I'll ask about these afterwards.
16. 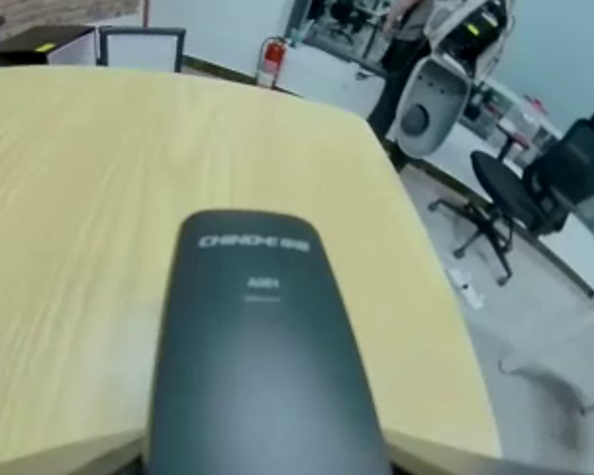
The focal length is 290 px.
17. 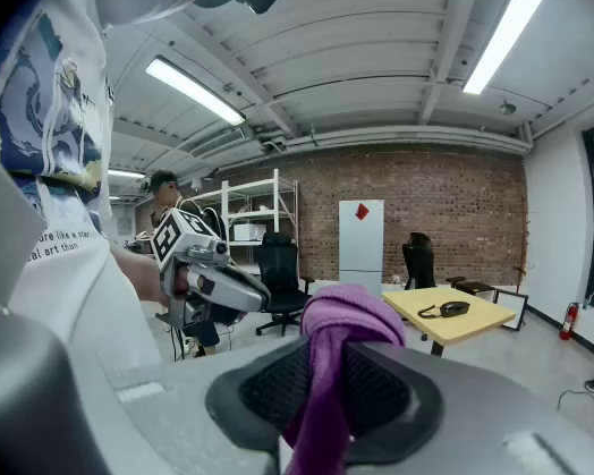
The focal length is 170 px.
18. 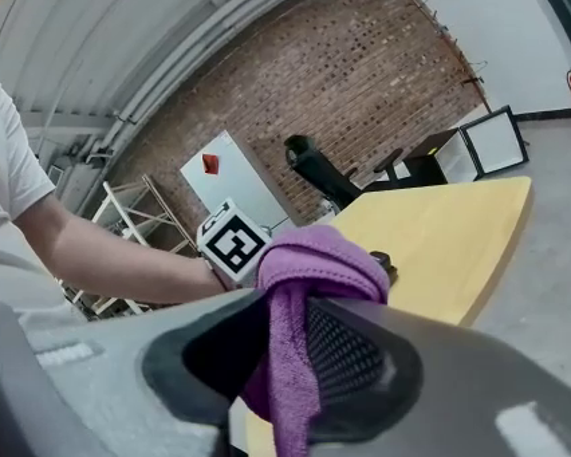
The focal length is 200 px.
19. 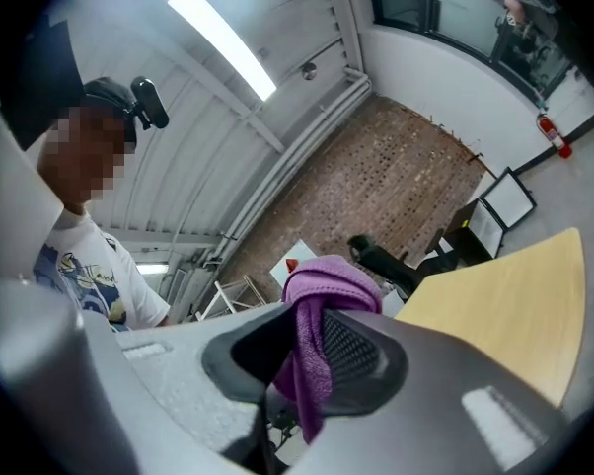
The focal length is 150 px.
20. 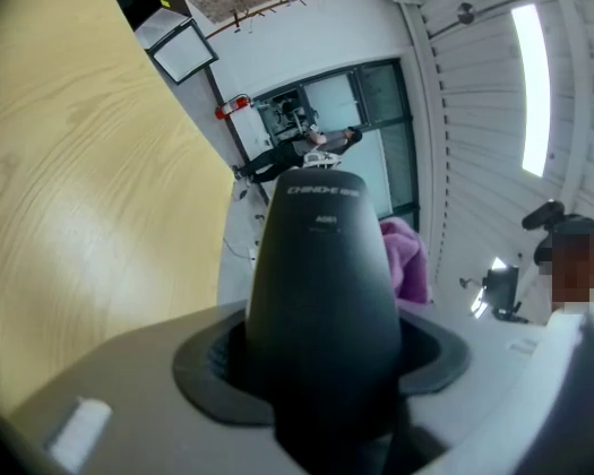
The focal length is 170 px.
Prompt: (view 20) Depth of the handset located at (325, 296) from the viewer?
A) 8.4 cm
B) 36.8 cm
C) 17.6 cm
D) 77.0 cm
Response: A) 8.4 cm

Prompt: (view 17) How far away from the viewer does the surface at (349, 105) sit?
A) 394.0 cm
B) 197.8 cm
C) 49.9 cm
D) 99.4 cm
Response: B) 197.8 cm

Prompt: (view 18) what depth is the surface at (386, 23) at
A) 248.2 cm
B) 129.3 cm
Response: B) 129.3 cm

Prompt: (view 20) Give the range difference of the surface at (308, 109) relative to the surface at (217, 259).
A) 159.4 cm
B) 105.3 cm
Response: A) 159.4 cm

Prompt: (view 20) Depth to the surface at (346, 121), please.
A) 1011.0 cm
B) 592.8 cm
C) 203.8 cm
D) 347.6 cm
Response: C) 203.8 cm

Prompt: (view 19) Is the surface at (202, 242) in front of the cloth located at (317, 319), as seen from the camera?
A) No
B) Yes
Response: A) No

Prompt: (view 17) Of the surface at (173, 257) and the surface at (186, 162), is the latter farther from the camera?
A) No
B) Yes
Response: B) Yes

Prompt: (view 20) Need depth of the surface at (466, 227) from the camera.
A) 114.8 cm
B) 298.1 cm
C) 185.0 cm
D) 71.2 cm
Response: C) 185.0 cm

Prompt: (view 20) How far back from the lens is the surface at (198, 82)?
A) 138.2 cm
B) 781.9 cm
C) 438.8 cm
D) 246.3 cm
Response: A) 138.2 cm

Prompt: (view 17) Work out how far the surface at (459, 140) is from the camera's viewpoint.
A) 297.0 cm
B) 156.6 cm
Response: B) 156.6 cm

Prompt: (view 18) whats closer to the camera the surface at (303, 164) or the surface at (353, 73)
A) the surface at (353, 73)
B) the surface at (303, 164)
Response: B) the surface at (303, 164)

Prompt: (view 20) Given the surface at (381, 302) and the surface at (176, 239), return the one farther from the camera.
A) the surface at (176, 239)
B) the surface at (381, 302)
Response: A) the surface at (176, 239)

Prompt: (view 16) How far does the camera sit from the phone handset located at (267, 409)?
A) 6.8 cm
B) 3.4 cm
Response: A) 6.8 cm

